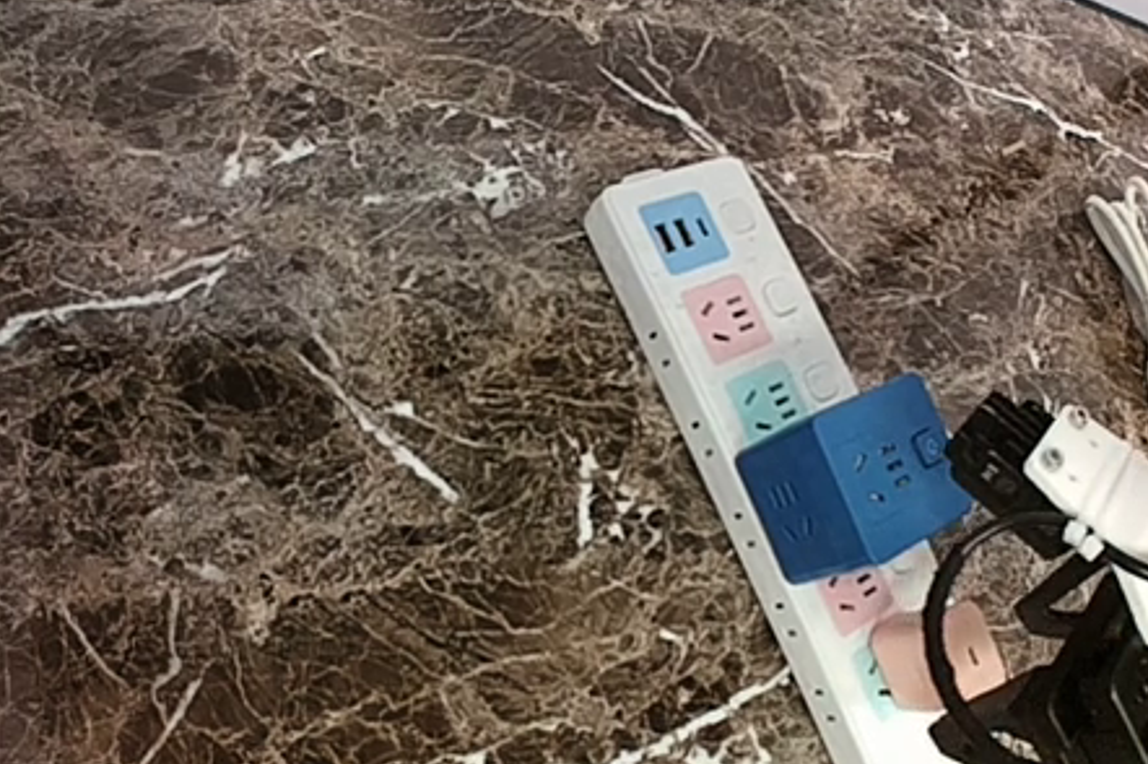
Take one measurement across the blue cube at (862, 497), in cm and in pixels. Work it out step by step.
Actual span ≈ 5.8 cm
Endpoints: (825, 412), (890, 559)
Span in pixels = √((890 - 825)² + (559 - 412)²) = 161 px
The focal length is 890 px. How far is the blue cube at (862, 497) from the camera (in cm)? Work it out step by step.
Depth = focal length · actual span / span in pixels = 890 · 5.8 / 161 = 32.1 cm
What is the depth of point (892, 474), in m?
0.310
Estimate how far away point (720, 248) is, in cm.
38.8
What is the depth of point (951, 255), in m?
0.480
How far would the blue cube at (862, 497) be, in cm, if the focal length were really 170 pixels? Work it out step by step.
Depth = focal length · actual span / span in pixels = 170 · 5.8 / 161 = 6.1 cm
